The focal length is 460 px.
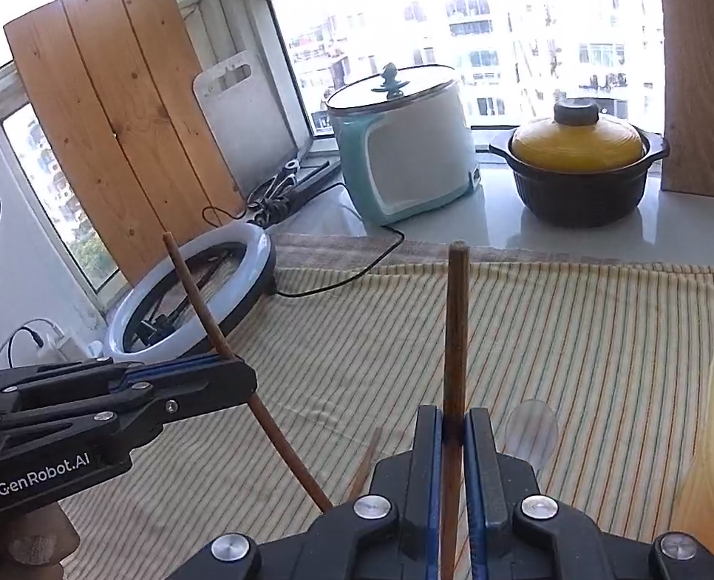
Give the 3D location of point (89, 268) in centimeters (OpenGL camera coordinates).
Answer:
(-40.2, 3.2, -59.1)

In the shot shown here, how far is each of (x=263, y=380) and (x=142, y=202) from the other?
350mm

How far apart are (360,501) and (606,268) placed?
0.37 meters

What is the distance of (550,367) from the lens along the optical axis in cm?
32.0

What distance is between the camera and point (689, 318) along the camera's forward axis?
0.30 metres

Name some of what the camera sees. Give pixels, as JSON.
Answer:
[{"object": "clear spoon", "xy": [532, 428]}]

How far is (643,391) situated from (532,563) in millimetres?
273

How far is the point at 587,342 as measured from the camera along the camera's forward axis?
1.066 ft

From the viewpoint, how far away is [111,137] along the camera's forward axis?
53.0 centimetres

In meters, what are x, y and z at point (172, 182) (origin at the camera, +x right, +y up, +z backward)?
(-0.278, 0.155, -0.623)

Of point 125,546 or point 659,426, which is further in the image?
point 125,546

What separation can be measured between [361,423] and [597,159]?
328 mm

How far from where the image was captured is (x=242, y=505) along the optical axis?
0.31 metres

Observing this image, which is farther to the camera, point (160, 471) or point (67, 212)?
point (67, 212)

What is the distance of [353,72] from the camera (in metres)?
0.70

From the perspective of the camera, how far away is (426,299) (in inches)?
16.69

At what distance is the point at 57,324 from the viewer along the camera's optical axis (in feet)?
1.50

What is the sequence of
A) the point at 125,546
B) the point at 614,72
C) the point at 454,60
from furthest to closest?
1. the point at 454,60
2. the point at 614,72
3. the point at 125,546
